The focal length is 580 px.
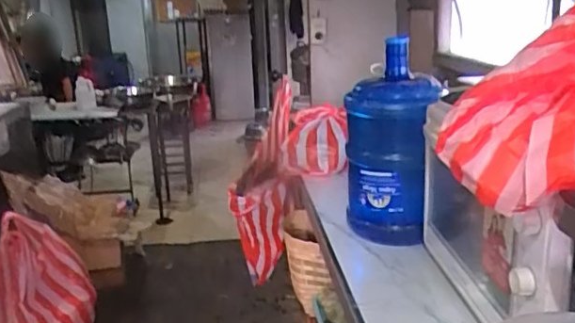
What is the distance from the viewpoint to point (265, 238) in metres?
1.965

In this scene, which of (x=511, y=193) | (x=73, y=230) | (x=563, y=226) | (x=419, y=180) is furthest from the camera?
(x=73, y=230)

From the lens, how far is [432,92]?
1.338 metres

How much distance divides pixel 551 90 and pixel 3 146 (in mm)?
2296

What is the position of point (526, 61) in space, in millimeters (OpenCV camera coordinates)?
(349, -146, 840)

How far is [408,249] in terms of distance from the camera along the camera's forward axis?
1394 millimetres

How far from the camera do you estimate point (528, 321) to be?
0.626 m

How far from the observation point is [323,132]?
190.1cm

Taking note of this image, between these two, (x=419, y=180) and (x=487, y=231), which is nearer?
(x=487, y=231)

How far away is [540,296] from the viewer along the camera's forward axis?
81.2 cm

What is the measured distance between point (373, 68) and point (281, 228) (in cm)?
69.5

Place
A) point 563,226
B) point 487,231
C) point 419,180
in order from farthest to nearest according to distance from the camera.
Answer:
point 419,180, point 487,231, point 563,226

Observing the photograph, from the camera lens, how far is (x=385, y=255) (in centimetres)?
141.5

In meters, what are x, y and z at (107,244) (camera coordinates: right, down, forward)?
(-0.756, 0.348, 2.436)

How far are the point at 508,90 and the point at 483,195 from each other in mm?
169

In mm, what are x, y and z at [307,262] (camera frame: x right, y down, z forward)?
(68, 346, 1985)

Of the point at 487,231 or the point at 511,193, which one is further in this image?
the point at 487,231

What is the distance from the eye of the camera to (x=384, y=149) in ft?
4.444

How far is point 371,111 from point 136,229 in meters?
1.474

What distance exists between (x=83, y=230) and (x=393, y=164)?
64.53 inches

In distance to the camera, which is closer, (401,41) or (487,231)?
(487,231)

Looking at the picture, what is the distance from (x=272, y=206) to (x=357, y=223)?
18.77 inches

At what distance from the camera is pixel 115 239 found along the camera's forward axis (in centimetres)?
245.4
